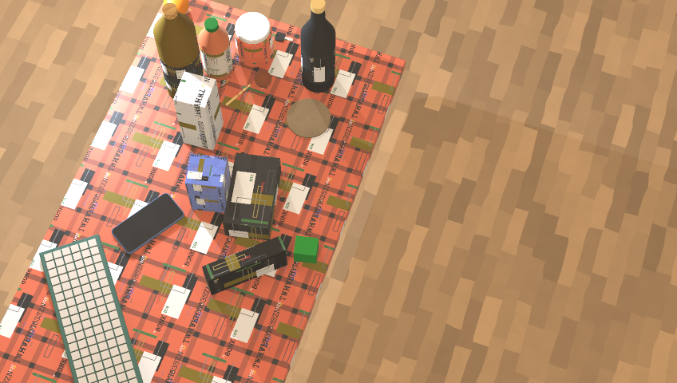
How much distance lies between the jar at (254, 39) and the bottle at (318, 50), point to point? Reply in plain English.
The Euclidean distance from the jar at (254, 39) to the bottle at (318, 50) measures 0.17 m.
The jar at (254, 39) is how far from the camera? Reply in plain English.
Relative to the camera, the jar at (254, 39) sits at a depth of 2.43 m.
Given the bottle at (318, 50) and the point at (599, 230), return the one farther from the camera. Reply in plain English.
From the camera's viewpoint, the farther of the bottle at (318, 50) and the point at (599, 230) is the point at (599, 230).
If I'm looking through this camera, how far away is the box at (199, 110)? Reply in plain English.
As far as I can tell, the box at (199, 110) is 2.28 m from the camera.
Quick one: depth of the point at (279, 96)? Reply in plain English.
The point at (279, 96) has a depth from the camera of 2.50 m.
